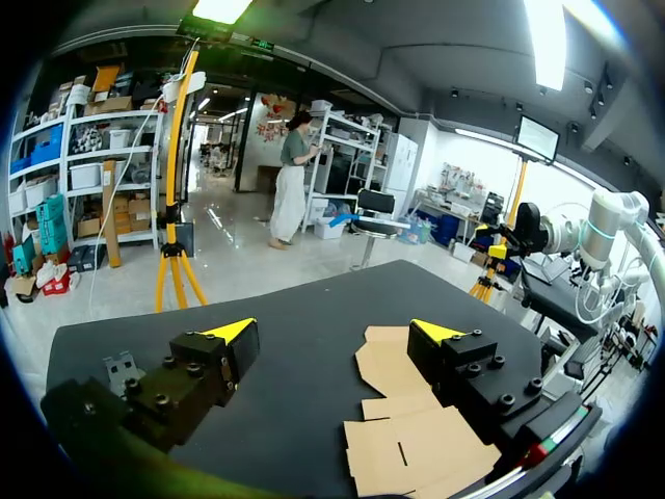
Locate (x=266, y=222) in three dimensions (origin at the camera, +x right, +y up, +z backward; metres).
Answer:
(-1.039, 0.320, -3.255)

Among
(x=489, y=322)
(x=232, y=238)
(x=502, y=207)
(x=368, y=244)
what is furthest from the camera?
(x=502, y=207)

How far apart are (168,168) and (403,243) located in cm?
362.2

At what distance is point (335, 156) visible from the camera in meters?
3.00

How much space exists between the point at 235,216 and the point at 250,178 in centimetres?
121.7

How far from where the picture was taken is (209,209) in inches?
129.34

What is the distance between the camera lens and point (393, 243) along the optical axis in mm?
3618

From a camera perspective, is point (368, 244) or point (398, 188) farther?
point (398, 188)

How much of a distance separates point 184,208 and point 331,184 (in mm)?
2533

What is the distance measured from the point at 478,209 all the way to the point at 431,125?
2.17 m

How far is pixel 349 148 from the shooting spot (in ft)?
11.46

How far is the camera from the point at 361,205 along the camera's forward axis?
1.86 metres

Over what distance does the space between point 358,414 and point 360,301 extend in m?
0.31

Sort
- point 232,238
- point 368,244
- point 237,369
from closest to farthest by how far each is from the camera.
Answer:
1. point 237,369
2. point 368,244
3. point 232,238

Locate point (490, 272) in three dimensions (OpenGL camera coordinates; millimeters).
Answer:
(977, -182, -1109)

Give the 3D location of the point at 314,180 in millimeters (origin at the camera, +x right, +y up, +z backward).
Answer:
(-276, 881, -2956)

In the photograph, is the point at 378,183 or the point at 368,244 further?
the point at 378,183

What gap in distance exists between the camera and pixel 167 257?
752 millimetres

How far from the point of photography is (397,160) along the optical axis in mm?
3922

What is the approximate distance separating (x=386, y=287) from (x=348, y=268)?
1.78m

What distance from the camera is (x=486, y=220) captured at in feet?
11.76

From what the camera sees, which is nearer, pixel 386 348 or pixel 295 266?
pixel 386 348

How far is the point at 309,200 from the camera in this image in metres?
3.01
